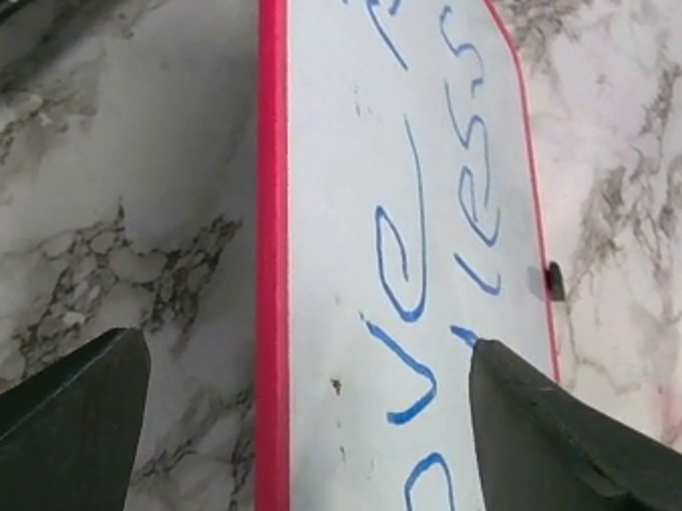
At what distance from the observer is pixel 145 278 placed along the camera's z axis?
0.336m

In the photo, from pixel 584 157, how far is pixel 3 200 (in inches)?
14.69

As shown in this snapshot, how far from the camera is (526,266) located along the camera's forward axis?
396 mm

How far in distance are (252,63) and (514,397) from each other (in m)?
0.318

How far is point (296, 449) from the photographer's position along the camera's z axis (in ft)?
0.554

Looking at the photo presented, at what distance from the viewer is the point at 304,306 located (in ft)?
0.600

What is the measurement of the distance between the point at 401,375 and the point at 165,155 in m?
0.182

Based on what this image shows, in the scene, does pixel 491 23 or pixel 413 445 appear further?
pixel 491 23

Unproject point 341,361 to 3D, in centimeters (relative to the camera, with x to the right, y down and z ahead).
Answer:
(0.0, 2.6, 19.6)

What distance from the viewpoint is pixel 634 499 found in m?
0.075

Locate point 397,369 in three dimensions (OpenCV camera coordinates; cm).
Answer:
(1.6, 3.3, 22.6)

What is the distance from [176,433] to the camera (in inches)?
12.75

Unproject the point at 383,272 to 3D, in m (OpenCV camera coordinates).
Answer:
(0.012, 0.005, 0.230)

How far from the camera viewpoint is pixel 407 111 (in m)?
0.274

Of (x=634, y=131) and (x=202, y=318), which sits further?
(x=634, y=131)

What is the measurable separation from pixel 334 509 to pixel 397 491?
1.43 inches

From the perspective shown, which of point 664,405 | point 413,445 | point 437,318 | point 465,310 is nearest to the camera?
point 413,445

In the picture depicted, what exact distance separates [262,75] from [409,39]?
11.4 cm

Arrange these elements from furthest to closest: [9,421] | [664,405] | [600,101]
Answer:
[600,101] → [664,405] → [9,421]

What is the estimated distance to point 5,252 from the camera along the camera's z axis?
0.307m

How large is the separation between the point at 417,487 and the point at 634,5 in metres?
0.526

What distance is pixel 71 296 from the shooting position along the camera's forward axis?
0.317 m

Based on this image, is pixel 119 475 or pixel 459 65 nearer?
pixel 119 475
